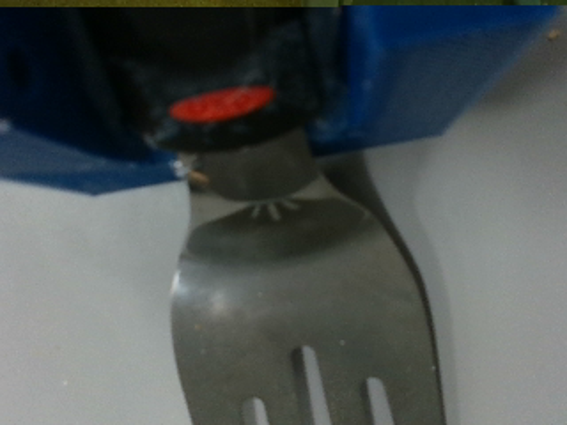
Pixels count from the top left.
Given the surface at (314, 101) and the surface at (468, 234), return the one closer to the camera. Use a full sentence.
From the camera's viewpoint, the closer of the surface at (314, 101) and the surface at (468, 234) is the surface at (314, 101).
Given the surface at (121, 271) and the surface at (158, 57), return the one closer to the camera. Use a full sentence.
From the camera's viewpoint, the closer of the surface at (121, 271) and the surface at (158, 57) is the surface at (158, 57).
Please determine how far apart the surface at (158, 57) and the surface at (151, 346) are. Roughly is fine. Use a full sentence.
Going straight from the surface at (158, 57) to the surface at (151, 346) covers 6 cm.
